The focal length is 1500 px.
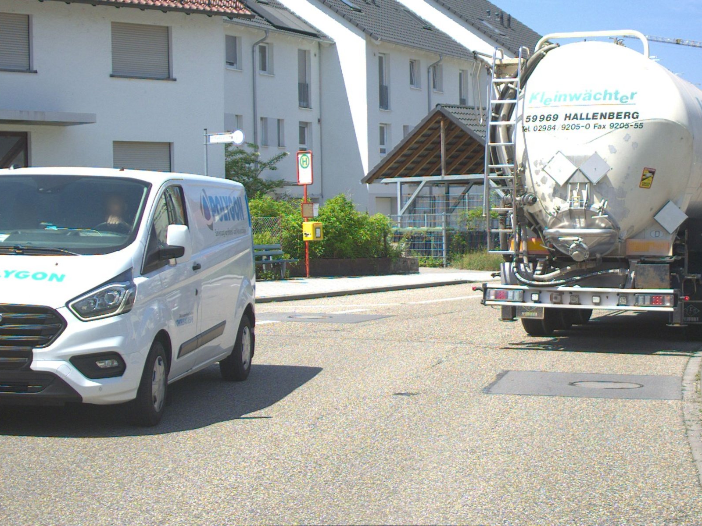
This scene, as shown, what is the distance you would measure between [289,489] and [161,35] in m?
28.2

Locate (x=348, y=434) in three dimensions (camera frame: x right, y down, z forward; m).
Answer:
(-0.02, 1.25, 11.02)

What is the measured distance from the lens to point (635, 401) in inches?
524

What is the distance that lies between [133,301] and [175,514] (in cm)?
315

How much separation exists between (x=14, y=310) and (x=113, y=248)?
0.88 m

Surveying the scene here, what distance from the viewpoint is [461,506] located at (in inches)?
328

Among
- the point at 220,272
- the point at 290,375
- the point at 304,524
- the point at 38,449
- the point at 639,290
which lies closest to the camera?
the point at 304,524

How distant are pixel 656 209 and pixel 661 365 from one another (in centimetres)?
212

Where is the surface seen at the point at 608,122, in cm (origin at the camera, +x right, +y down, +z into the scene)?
(298, -161, 1738)

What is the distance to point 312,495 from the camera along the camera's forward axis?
861 cm

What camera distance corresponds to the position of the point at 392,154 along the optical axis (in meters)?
58.4

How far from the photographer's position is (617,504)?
8465 mm

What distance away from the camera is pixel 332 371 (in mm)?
15547

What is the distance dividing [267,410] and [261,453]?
233 cm

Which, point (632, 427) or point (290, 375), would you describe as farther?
point (290, 375)

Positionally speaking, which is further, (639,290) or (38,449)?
(639,290)

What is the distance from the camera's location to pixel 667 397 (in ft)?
44.6

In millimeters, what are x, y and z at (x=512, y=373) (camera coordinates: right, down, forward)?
(1659, 1134, 15461)

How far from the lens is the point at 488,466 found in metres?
9.68

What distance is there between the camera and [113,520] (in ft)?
25.4

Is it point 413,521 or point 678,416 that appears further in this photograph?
point 678,416

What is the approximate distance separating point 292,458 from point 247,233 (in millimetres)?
4641

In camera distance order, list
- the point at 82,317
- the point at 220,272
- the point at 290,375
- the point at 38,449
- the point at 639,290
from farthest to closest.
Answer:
the point at 639,290 → the point at 290,375 → the point at 220,272 → the point at 82,317 → the point at 38,449
